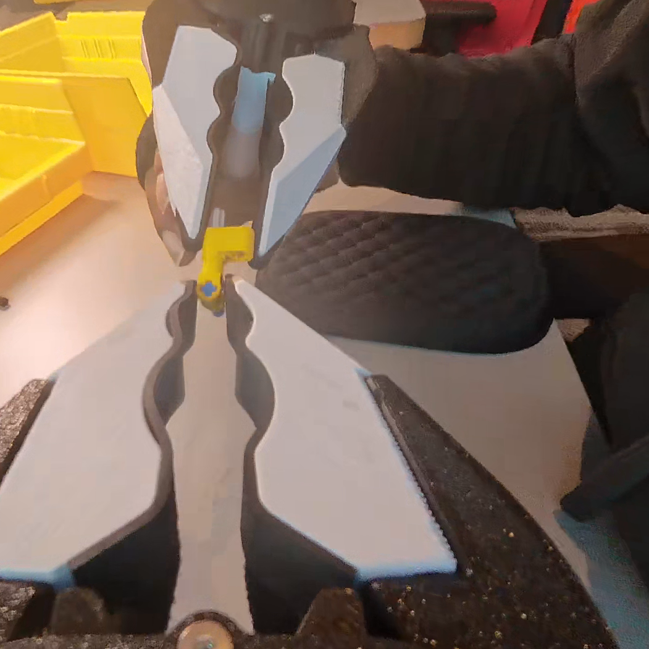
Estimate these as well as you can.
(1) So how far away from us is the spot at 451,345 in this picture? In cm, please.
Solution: About 31.5cm.
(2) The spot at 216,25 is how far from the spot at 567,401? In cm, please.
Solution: About 25.1cm.
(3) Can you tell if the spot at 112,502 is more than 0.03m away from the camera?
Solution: Yep.
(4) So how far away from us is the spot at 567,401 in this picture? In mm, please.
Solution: About 295mm.
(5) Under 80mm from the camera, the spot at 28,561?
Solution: Yep.
